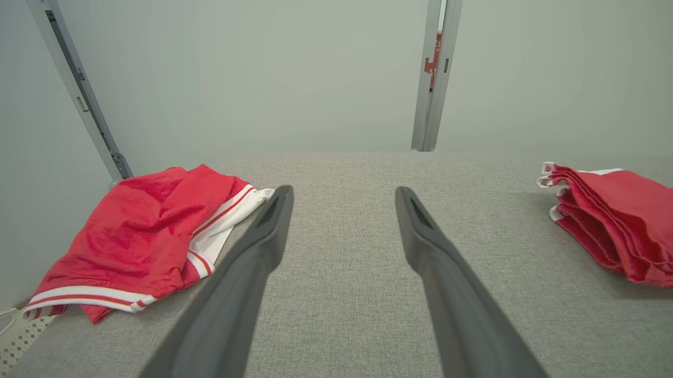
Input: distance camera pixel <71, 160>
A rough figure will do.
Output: roughly 55 centimetres
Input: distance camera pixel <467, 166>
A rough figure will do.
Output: roughly 42 centimetres
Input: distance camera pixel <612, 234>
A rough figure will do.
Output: roughly 22 centimetres
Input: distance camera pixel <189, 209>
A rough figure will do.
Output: roughly 27 centimetres
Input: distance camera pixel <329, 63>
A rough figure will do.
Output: roughly 69 centimetres
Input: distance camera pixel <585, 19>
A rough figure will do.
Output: roughly 60 centimetres
